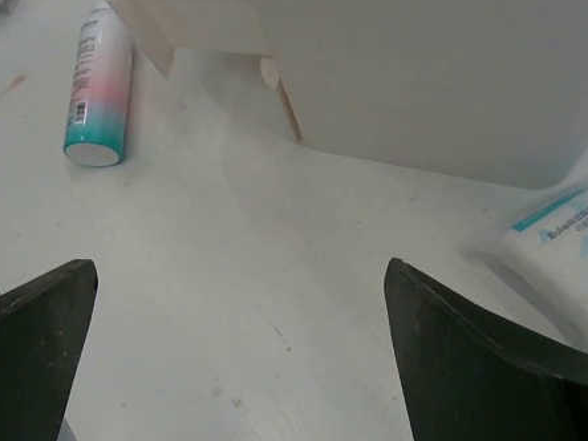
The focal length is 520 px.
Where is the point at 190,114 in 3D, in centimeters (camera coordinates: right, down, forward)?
(-8.5, -8.6, 41.9)

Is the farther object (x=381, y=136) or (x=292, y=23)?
(x=381, y=136)

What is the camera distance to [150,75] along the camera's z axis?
441 mm

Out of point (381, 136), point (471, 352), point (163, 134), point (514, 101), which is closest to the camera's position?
point (471, 352)

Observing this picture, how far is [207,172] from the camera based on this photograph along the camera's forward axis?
39.9 cm

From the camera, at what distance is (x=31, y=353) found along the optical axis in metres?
0.106

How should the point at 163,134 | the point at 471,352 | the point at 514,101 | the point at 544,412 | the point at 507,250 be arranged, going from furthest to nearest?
the point at 163,134, the point at 507,250, the point at 514,101, the point at 471,352, the point at 544,412

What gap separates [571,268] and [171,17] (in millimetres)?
265

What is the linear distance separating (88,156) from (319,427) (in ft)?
0.857

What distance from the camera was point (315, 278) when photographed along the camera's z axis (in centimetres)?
35.6

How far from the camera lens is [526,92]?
0.794 feet

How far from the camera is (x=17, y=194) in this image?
426mm

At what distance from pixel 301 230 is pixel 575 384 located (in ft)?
0.995

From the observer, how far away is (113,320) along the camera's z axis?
37.3 centimetres

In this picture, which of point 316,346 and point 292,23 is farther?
point 316,346

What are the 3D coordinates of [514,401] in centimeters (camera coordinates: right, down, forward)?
(3.3, 2.7, 7.9)

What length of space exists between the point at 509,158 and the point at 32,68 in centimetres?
41.8

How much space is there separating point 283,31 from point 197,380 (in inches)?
9.02

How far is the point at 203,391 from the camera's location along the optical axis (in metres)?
0.345

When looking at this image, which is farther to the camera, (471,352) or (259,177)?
(259,177)

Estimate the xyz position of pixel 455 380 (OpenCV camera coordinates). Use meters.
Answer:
(0.031, 0.030, 0.100)

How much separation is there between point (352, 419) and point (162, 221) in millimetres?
195

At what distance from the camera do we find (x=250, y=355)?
34.7 cm
